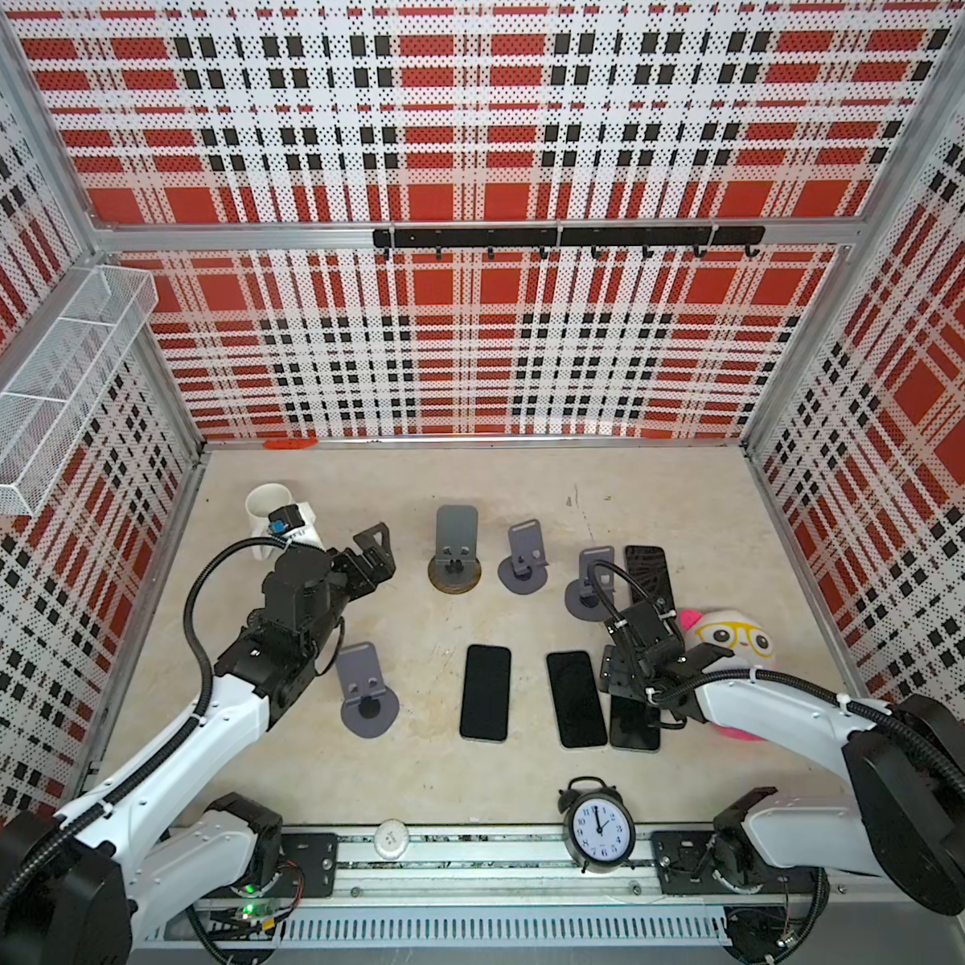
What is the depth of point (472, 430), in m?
1.285
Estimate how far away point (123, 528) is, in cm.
101.9
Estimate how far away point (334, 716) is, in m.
0.876
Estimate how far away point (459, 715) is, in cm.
87.1
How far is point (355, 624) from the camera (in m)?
0.973
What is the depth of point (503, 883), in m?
0.747
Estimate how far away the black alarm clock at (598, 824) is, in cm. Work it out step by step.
Real span ≈ 9.1 cm
Edges: (563, 832), (632, 815)
Apparent span = √((632 − 563)² + (832 − 815)²) = 71 px
Focal length ≈ 590 px
Depth = focal length × real span ÷ apparent span = 590 × 9.1 ÷ 71 = 75.6 cm
